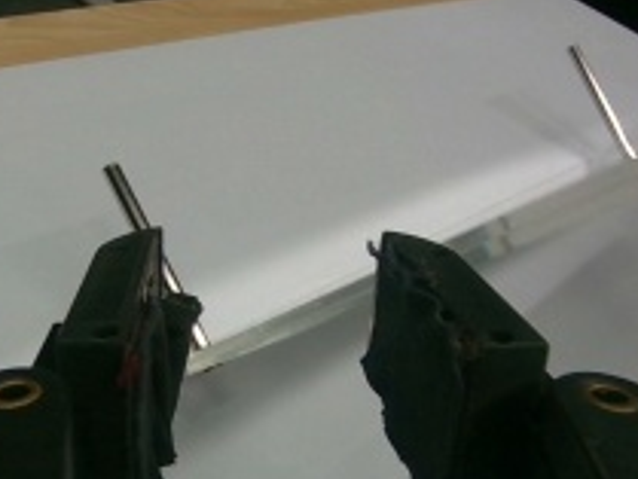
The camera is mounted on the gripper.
Find the depth of point (331, 215). In cm, please. Leave out the unit.

29.6

Find a tube. Give the pixel, then the depth in cm.

(480, 236), 32.0 cm

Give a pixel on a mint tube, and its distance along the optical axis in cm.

Not found

